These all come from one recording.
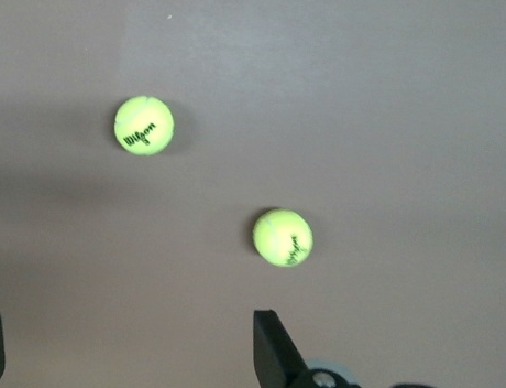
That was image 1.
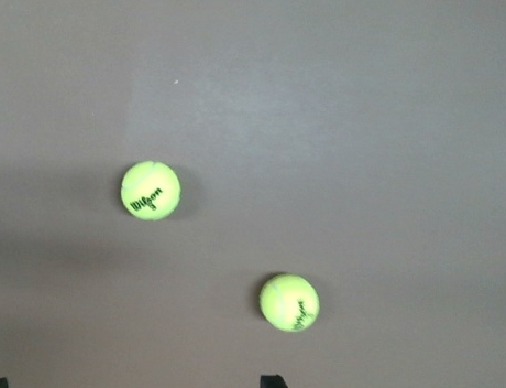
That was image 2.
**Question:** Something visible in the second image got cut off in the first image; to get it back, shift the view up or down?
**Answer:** up

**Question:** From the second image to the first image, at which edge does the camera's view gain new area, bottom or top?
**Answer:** bottom

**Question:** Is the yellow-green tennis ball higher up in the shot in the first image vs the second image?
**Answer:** yes

